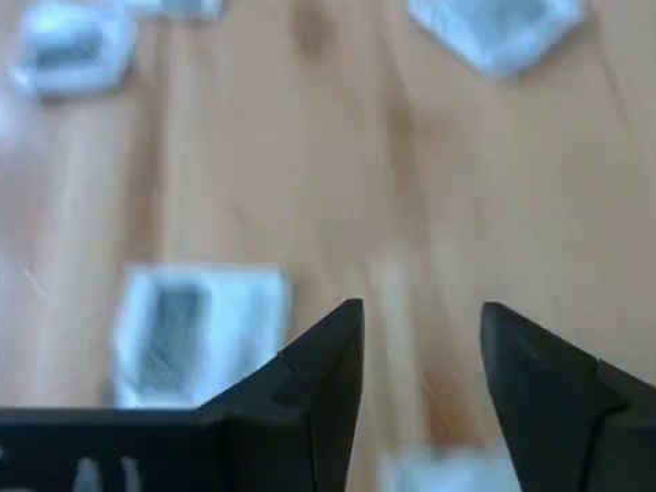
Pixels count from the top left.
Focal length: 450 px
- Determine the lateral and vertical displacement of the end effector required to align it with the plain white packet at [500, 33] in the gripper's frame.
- right 3.8 centimeters, then up 7.8 centimeters
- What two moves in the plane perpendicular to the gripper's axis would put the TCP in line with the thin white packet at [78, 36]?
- left 15.8 centimeters, then up 8.0 centimeters
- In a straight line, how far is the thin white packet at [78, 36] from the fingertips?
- 22.1 centimeters
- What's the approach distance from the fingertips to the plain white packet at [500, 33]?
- 11.5 centimeters
